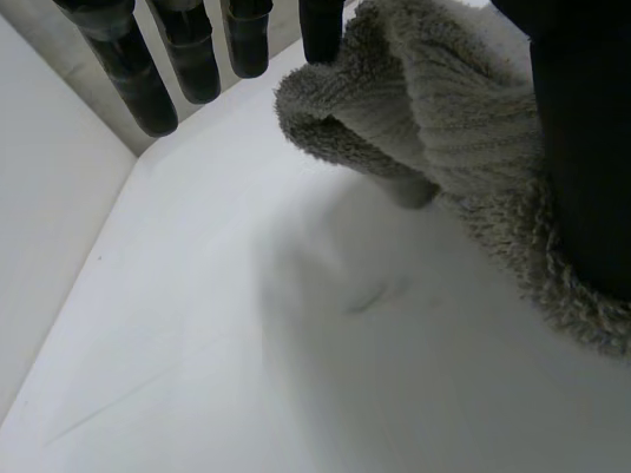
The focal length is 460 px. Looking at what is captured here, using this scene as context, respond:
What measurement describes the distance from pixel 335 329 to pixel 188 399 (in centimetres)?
7.2

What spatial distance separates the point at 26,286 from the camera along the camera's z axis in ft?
1.228

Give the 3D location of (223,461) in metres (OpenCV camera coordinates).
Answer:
(-0.031, 0.076, 0.157)

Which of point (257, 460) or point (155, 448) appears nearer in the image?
point (257, 460)

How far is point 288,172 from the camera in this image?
12.18 inches

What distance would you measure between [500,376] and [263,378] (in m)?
0.090

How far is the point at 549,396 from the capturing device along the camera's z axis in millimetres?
108

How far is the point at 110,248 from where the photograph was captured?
16.94 inches

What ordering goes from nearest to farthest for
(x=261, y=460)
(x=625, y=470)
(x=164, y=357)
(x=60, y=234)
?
(x=625, y=470)
(x=261, y=460)
(x=164, y=357)
(x=60, y=234)

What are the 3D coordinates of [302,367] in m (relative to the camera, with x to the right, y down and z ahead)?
(-0.005, 0.047, 0.167)

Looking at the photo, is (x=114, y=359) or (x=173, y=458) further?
(x=114, y=359)

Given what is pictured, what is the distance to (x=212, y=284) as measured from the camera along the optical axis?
10.07 inches

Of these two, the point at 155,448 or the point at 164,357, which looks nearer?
the point at 155,448

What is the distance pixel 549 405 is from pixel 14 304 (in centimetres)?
37.3

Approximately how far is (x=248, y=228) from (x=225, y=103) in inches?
14.81

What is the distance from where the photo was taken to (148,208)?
45.1 centimetres

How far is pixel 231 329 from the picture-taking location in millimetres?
213

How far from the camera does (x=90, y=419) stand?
0.748 feet

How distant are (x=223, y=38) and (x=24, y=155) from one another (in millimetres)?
305

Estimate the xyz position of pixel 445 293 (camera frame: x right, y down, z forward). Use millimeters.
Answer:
(43, 19, 152)

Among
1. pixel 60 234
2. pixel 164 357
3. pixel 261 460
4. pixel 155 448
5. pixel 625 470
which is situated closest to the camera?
pixel 625 470

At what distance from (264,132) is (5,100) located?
0.965 feet

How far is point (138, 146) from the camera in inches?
27.56
